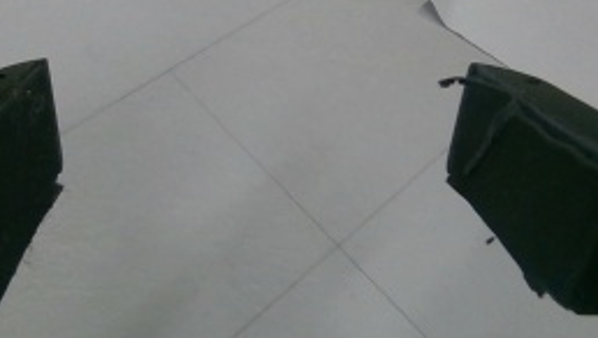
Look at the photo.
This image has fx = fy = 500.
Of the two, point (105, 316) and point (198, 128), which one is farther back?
Point (198, 128) is the more distant one.
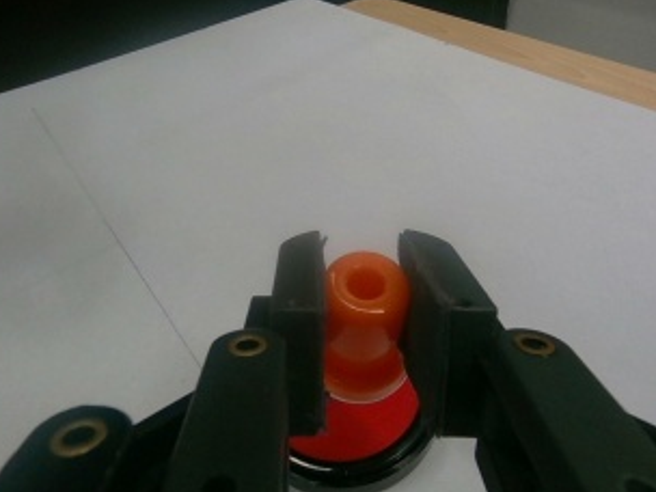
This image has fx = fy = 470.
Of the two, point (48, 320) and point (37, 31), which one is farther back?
Point (37, 31) is the more distant one.
